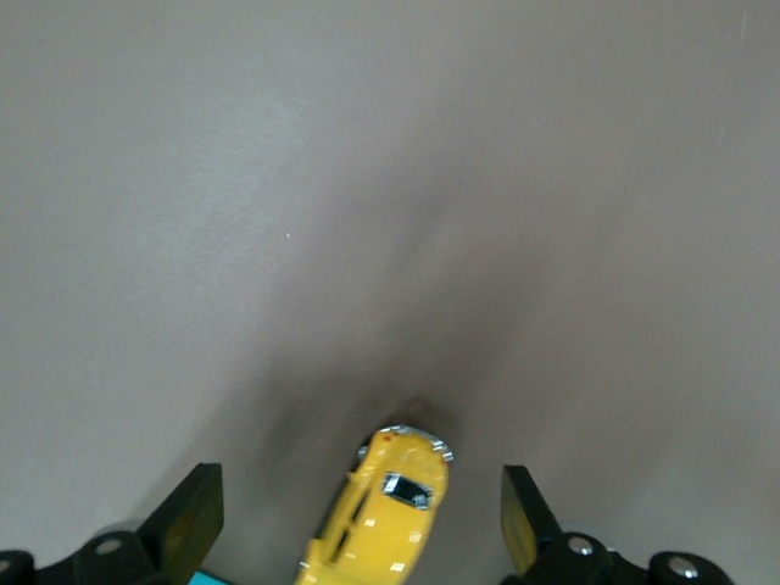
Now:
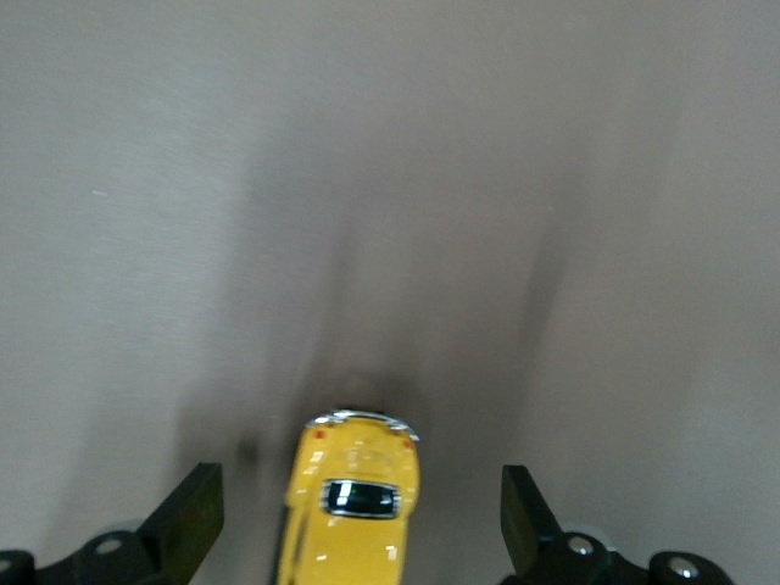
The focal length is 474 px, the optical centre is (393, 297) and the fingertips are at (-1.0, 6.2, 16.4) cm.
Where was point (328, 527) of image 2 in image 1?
[380, 503]
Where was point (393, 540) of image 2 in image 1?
[421, 525]
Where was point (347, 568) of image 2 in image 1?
[387, 537]
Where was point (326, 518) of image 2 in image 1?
[380, 497]
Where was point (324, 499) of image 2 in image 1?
[382, 483]
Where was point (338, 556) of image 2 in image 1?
[383, 526]
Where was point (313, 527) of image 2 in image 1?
[370, 500]
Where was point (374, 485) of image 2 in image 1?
[416, 484]
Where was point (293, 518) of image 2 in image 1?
[355, 490]
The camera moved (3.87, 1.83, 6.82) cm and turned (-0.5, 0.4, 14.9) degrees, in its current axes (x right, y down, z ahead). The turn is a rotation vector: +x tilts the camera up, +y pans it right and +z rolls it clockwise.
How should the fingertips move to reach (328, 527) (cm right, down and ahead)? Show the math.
In image 1: (380, 503)
Lens distortion: small
Corrected for the turn = (380, 503) rotated by (0.5, -0.4, -14.9) degrees = (429, 495)
Shift in x = 429 − 328 = 101 px
Pixels from centre = 429 − 393 = 36 px
Depth = (focal length × move right − pixels from centre × move ahead) ÷ shift = (474 × 3.87 − 36 × 6.82) ÷ 101 = (1834.38 − 245.52) ÷ 101 = 1588.86 ÷ 101 = 15.7 cm
Right of the camera = (x − centre x) × depth ÷ focal length = (328 − 393) × 15.7 ÷ 474 = -2.2 cm
Down from the camera = (y − centre y) × depth ÷ focal length = (527 − 297) × 15.7 ÷ 474 = 7.6 cm
Offset = (right, down, depth) − fingertips = (-2.2, 7.6, 15.7) − (-1.0, 6.2, 16.4) = (-1.2, 1.4, -0.7) cm
Between the fingers? maybe
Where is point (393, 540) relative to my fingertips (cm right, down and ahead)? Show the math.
In image 1: (421, 525)
Lens distortion: small
Corrected for the turn = (421, 525) rotated by (0.5, -0.4, -14.9) degrees = (474, 505)
Shift in x = 474 − 393 = 81 px
Pixels from centre = 474 − 393 = 81 px
Depth = (focal length × move right − pixels from centre × move ahead) ÷ shift = (474 × 3.87 − 81 × 6.82) ÷ 81 = (1834.38 − 552.42) ÷ 81 = 1281.96 ÷ 81 = 15.8 cm
Right of the camera = (x − centre x) × depth ÷ focal length = (393 − 393) × 15.8 ÷ 474 = 0.0 cm
Down from the camera = (y − centre y) × depth ÷ focal length = (540 − 297) × 15.8 ÷ 474 = 8.1 cm
Offset = (right, down, depth) − fingertips = (0.0, 8.1, 15.8) − (-1.0, 6.2, 16.4) = (1.0, 1.9, -0.6) cm
Between the fingers? no
